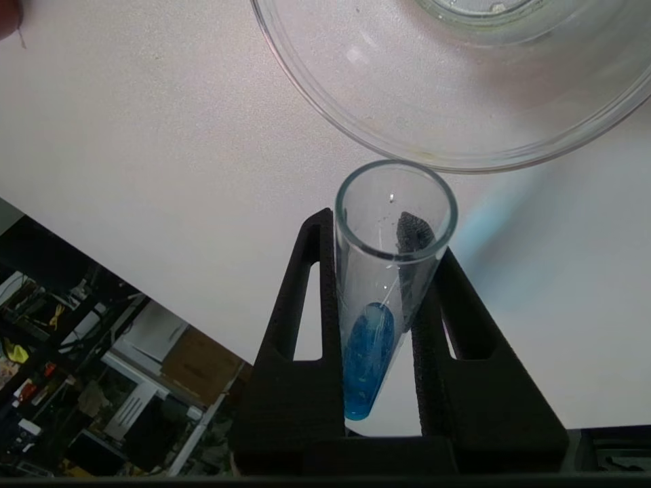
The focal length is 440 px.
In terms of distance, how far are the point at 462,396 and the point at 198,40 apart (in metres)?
0.165

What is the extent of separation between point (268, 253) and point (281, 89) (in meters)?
0.120

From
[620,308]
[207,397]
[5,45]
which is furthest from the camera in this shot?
[207,397]

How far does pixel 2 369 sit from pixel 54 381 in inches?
9.20

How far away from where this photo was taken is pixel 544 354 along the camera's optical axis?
217 millimetres

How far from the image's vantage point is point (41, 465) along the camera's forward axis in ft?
6.885

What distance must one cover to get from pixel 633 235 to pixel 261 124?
0.491 feet

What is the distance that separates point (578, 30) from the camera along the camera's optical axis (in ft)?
0.364

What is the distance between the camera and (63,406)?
7.411 ft

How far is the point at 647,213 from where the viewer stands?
0.139m

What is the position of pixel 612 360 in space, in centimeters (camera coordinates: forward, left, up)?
(19.7, -13.2, -5.3)

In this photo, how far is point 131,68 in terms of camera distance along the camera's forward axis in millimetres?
205

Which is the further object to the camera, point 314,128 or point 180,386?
point 180,386

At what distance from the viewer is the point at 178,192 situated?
0.268 metres

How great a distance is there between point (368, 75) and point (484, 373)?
85mm

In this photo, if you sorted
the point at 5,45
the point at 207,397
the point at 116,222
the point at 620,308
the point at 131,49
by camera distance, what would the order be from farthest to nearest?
the point at 207,397
the point at 116,222
the point at 5,45
the point at 131,49
the point at 620,308

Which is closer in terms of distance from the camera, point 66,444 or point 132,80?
point 132,80

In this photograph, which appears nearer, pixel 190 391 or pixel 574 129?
pixel 574 129

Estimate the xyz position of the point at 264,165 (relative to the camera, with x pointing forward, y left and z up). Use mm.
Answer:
(212, 30, 38)

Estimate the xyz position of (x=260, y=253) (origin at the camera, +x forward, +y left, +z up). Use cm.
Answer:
(27.6, 4.0, -0.6)

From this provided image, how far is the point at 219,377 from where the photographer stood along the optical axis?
2206 millimetres

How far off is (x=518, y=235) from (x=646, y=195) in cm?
4.5

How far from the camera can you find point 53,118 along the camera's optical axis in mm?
273
